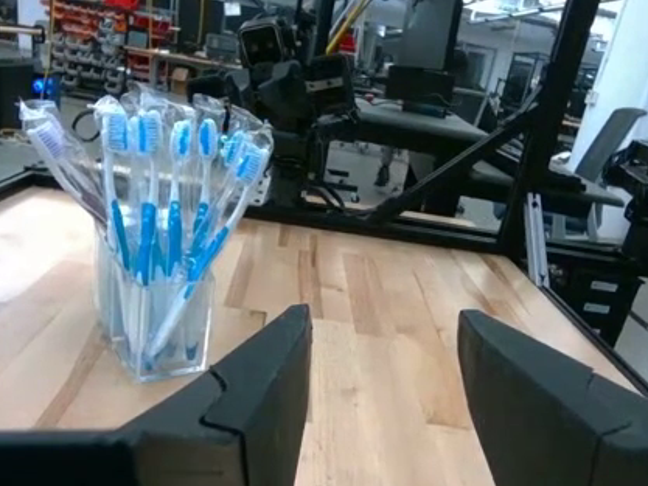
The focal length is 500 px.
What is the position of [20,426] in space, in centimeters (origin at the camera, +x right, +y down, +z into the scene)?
(-16.3, 9.9, 27.4)

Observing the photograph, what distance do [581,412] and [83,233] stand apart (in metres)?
0.491

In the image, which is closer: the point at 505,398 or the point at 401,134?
the point at 505,398

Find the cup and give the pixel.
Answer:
(156, 322)

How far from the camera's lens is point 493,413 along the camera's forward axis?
8.6cm

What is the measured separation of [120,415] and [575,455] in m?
0.281

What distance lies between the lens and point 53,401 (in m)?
0.293

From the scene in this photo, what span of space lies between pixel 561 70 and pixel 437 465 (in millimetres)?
543

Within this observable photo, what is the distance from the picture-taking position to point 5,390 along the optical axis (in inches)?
11.62

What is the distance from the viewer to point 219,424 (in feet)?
0.199

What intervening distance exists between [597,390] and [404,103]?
1.128m

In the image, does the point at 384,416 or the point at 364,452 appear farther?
the point at 384,416

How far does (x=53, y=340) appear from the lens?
1.114ft

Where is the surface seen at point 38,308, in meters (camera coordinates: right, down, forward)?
(-0.206, 0.047, 0.368)

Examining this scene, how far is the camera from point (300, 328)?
94mm

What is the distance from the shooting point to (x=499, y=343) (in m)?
0.086

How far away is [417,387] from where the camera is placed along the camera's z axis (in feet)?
1.148

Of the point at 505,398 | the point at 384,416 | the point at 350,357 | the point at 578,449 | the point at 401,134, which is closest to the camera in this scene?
the point at 578,449
